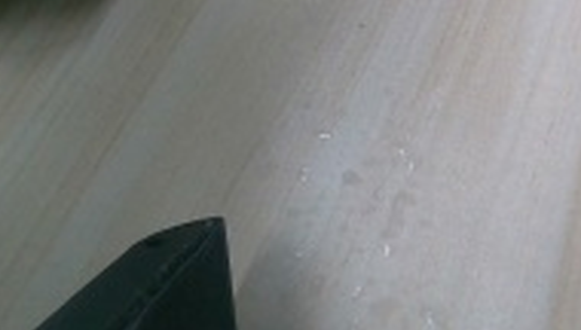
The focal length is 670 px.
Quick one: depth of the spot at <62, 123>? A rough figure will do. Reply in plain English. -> 5 inches or so.
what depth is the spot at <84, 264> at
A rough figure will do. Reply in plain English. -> Its depth is about 5 inches.
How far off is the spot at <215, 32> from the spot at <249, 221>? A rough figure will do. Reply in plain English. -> Around 2 inches, point to point.
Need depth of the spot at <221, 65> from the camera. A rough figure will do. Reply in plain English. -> Estimated at 6 inches.
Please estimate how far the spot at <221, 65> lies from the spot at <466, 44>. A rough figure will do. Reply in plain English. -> About 2 inches, straight-line.
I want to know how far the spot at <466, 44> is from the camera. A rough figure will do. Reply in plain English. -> That's 5 inches.
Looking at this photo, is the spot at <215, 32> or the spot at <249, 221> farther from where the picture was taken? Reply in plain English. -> The spot at <215, 32> is further.
